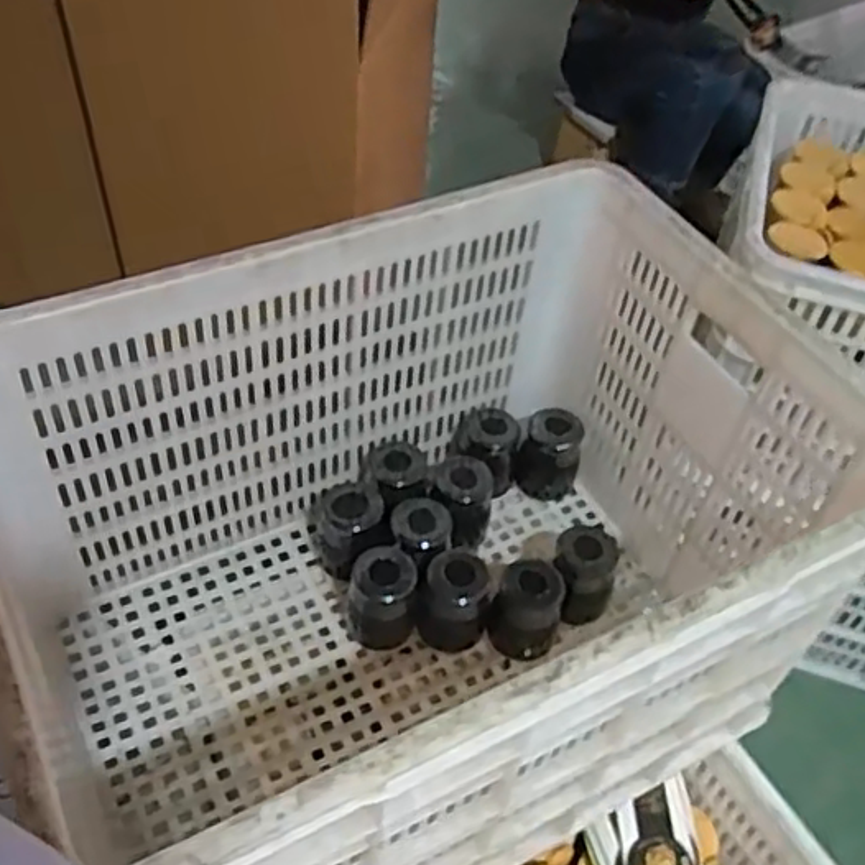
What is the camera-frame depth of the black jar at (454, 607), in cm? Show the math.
Edges: (454, 548), (454, 653)
Real span across the line of sight ≈ 9.9 cm
Span in the image = 653 - 548 = 105 px
Focal length ≈ 930 px
Distance = focal length × real span / span in the image = 930 × 9.9 / 105 = 87.7 cm
